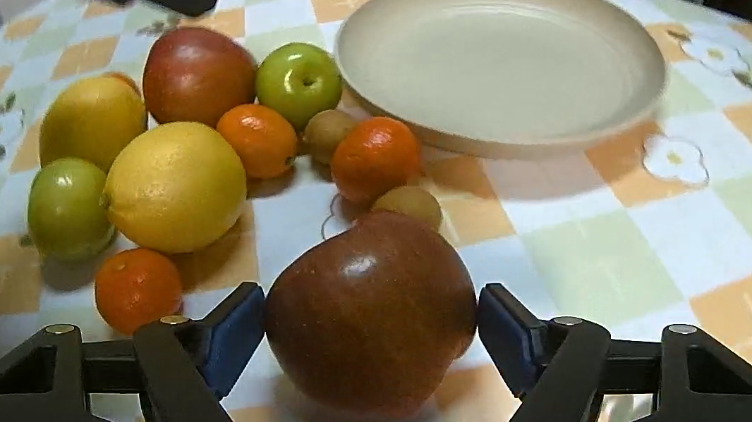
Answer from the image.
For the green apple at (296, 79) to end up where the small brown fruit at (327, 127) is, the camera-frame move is 0.017 metres right, 0.025 metres down and 0.009 metres back.
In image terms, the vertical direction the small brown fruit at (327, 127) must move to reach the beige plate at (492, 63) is up.
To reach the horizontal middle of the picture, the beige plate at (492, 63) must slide left.
